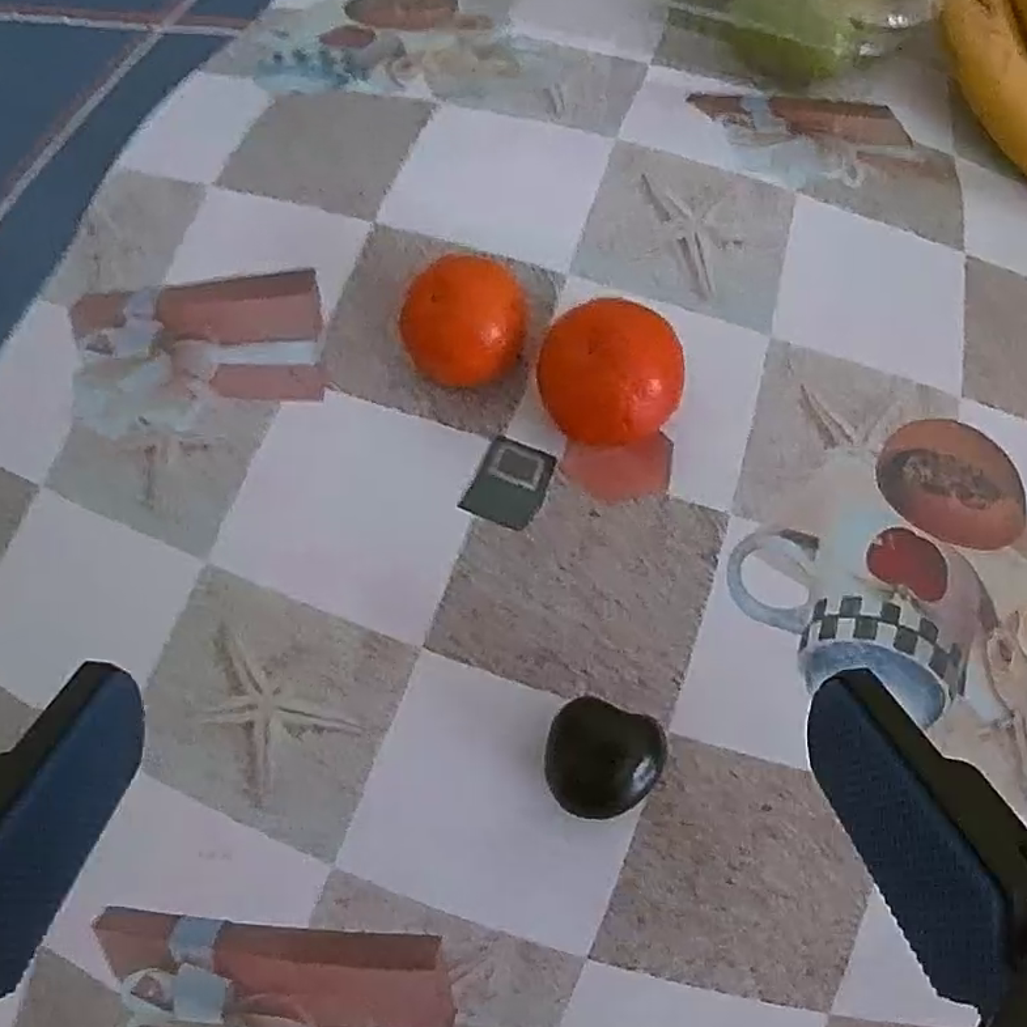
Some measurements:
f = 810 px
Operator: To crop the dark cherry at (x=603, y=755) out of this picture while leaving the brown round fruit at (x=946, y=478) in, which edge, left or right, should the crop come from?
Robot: Left.
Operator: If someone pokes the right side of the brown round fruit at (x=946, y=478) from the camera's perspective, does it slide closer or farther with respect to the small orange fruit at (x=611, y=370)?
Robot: Closer.
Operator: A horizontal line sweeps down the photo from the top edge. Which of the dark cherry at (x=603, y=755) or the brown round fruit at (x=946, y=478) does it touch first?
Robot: The brown round fruit.
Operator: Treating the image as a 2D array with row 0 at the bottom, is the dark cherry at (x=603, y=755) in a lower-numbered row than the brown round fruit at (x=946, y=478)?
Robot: Yes.
